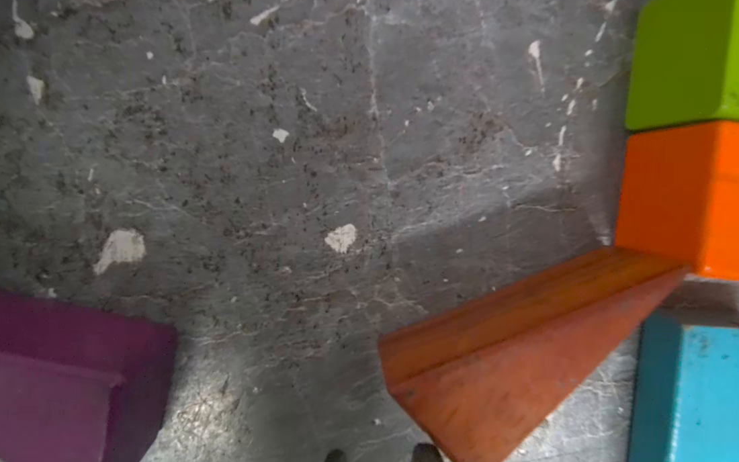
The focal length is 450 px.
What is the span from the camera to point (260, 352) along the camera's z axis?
0.112 m

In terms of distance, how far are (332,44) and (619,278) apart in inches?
3.20

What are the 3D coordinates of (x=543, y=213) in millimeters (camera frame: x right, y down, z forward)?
(45, -4, 114)

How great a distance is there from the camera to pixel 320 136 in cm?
10.9

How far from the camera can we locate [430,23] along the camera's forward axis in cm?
10.8

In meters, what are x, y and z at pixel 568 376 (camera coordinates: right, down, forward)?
(0.039, 0.027, 0.088)

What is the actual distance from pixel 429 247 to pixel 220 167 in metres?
0.054

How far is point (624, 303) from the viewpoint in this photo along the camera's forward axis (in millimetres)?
87

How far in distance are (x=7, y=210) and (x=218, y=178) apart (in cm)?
4.7

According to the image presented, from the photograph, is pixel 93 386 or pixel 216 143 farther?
pixel 216 143

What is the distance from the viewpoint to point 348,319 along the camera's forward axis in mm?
113

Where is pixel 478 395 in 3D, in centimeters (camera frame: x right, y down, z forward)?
(2.1, 3.0, 8.7)

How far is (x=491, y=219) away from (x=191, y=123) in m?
0.076

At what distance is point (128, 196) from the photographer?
4.19 inches

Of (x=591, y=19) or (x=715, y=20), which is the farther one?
(x=591, y=19)

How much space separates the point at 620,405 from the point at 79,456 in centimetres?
12.6

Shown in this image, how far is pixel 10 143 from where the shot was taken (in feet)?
0.340

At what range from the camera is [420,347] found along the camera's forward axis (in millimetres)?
98

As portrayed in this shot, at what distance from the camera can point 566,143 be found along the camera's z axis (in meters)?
0.113

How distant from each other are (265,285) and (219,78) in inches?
1.84
